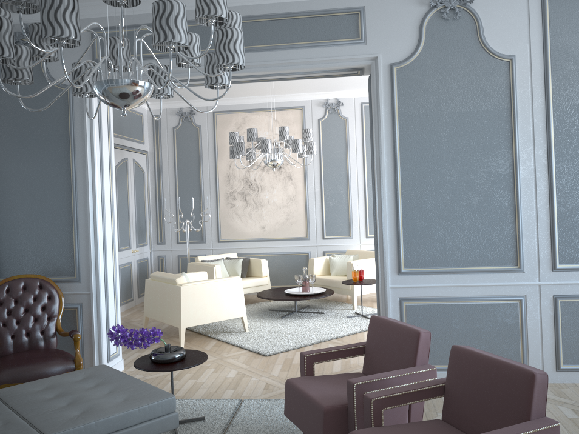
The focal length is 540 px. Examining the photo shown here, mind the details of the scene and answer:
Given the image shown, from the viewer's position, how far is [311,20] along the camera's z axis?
3.69 metres

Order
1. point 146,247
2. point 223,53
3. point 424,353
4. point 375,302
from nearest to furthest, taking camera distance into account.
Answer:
1. point 223,53
2. point 424,353
3. point 375,302
4. point 146,247

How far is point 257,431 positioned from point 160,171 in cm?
524

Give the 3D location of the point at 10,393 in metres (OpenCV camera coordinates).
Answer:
(-1.38, 0.87, 2.70)

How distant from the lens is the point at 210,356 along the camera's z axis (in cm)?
455

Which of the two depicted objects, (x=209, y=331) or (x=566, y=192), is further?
(x=209, y=331)

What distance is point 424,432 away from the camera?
2.11 meters

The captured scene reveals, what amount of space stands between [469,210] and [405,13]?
4.61 feet

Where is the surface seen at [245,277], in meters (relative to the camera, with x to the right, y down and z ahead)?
(-0.56, 0.78, 6.90)

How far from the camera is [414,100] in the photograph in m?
3.63

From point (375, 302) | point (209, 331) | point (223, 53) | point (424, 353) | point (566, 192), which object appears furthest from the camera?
point (375, 302)

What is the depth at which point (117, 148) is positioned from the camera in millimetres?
6722

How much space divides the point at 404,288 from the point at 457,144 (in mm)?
1040

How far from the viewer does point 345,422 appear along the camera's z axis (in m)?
2.41

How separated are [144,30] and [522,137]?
273 cm

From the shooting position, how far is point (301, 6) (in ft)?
12.1

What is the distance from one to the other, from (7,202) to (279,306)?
343 cm

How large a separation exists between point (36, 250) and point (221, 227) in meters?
3.67

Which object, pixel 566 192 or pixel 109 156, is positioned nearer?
pixel 566 192

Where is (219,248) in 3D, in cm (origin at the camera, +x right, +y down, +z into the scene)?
(-98, 44, 755)

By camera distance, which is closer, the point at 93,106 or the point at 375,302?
the point at 93,106

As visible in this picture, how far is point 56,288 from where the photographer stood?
388 cm

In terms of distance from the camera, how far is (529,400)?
191cm
